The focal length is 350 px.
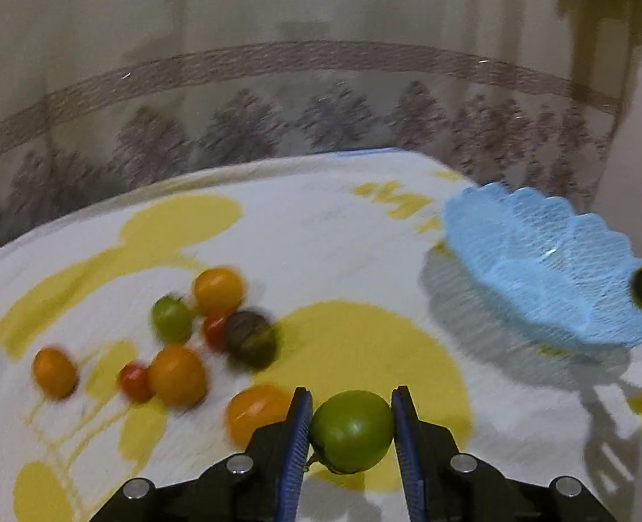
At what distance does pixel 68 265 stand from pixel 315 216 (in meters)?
0.29

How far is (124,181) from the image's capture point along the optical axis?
18.83 inches

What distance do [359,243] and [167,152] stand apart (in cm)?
35.9

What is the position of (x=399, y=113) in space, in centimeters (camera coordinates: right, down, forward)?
(13.7, -27.2, 58.9)

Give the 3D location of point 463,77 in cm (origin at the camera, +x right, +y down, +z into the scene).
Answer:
(23.5, -32.8, 51.2)

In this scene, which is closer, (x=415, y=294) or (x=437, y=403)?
(x=437, y=403)

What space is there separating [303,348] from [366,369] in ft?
0.15

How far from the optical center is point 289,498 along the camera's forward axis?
0.220ft

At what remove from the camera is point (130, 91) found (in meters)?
0.41

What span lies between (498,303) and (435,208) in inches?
7.47

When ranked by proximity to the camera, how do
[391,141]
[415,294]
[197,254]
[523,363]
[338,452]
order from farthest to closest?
[391,141]
[197,254]
[415,294]
[523,363]
[338,452]

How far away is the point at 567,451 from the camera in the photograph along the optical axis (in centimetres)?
15.4

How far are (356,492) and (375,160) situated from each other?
0.42 meters

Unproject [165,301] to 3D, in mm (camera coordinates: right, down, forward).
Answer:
(-116, 27, 242)

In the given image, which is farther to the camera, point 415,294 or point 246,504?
point 415,294

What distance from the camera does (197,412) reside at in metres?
0.20

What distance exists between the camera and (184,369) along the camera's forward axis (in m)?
0.19

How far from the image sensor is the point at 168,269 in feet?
1.02

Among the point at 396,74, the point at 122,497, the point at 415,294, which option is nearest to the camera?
the point at 122,497

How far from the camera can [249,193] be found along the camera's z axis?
43.3cm

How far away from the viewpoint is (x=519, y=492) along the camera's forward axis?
0.06 m

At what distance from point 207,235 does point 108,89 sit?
11.39 inches
